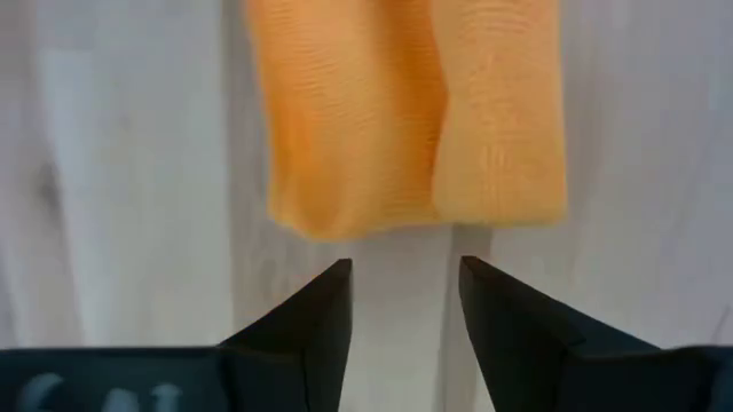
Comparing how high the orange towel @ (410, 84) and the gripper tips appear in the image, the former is higher.
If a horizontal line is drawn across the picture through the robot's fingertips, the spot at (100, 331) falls below it.
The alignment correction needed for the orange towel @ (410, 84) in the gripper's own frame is 0.3 centimetres to the right and 5.3 centimetres up.
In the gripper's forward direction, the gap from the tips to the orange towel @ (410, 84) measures 2.8 centimetres.
